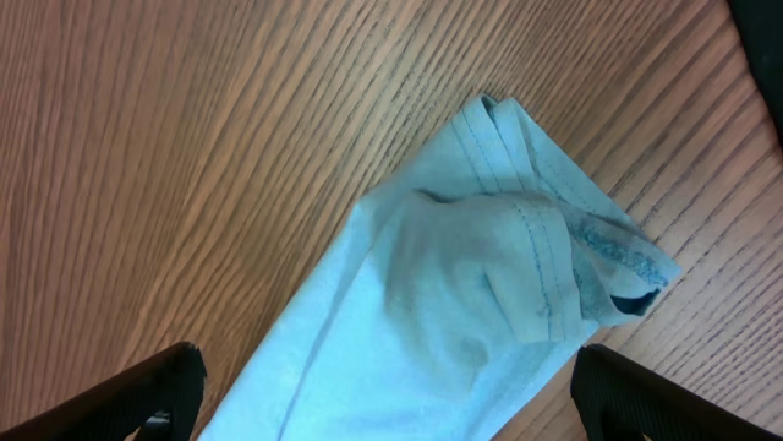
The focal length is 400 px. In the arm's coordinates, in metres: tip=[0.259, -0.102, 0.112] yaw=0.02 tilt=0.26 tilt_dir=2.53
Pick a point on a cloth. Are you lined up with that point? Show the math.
Cloth: pixel (487, 259)
Going straight down, the gripper lands at: (427, 252)
Offset right in the image ≈ 0.025 m
Offset up in the image ≈ 0.001 m
Image right, in the arm's axes = (cos(yaw), sin(yaw)) = (cos(0.02), sin(0.02)) = (1.000, 0.020)
Image up, in the arm's axes = (-sin(yaw), cos(yaw)) = (-0.020, 1.000)
Move = offset right × image right + offset up × image up = 0.025 × (1.000, 0.020) + 0.001 × (-0.020, 1.000) = (0.025, 0.002) m
Goal = tip + move = (0.259, -0.102) + (0.025, 0.002) = (0.284, -0.100) m
Distance to move = √(0.025² + 0.002²) = 0.025 m
Lined up (within 0.02 m)? 0.025 ≥ 0.02, so no
